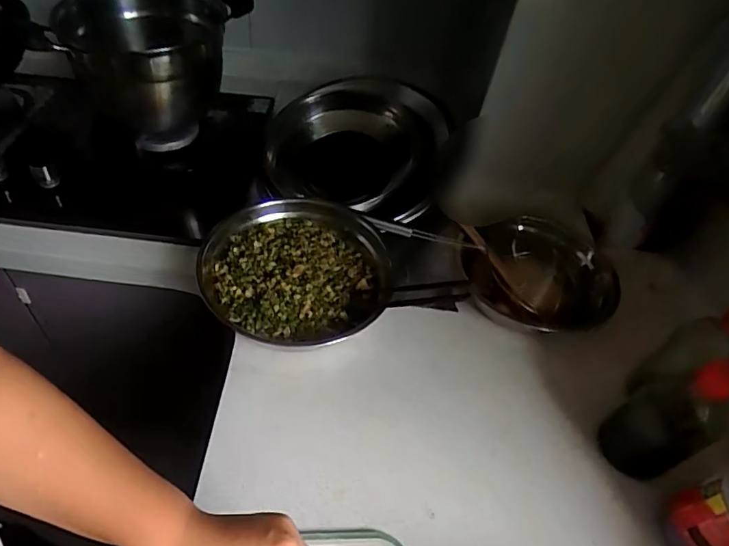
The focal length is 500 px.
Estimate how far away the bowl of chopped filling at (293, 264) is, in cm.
71.4
